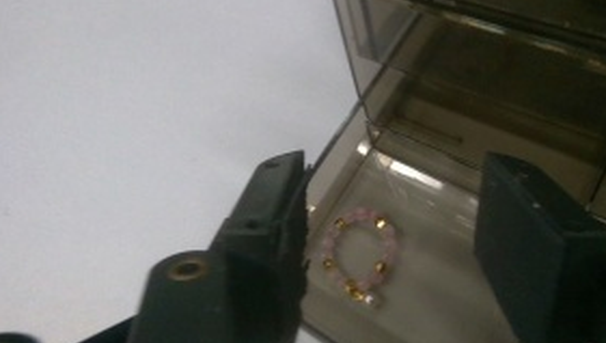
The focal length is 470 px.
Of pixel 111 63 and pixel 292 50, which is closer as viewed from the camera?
pixel 292 50

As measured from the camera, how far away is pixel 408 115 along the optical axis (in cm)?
17.5

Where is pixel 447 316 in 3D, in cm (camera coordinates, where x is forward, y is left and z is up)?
(14.0, -4.4, -4.4)

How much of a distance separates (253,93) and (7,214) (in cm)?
11.5

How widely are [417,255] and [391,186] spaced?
2.7 centimetres

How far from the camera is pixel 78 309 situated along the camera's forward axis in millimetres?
178

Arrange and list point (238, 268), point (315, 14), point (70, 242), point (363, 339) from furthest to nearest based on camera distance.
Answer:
point (315, 14), point (70, 242), point (363, 339), point (238, 268)

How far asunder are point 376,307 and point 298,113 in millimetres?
85

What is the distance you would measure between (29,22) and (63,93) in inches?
2.76

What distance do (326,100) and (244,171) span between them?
1.74 inches

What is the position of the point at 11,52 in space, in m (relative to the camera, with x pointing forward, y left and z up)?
(0.266, 0.156, 0.064)

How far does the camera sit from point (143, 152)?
0.206 metres

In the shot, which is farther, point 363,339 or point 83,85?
point 83,85

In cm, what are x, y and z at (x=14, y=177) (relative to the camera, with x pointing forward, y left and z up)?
(21.9, 12.7, -0.3)

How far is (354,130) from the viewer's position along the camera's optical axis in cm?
15.7

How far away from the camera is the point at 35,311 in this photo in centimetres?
18.3

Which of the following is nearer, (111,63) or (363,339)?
(363,339)

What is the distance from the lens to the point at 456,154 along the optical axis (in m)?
0.163

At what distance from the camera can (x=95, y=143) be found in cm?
21.6

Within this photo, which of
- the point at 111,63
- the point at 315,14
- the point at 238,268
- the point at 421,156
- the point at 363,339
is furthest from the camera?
the point at 111,63

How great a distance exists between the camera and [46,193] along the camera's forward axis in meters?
0.210

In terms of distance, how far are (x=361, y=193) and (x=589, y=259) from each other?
0.104 meters

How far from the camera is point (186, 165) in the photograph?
197 mm
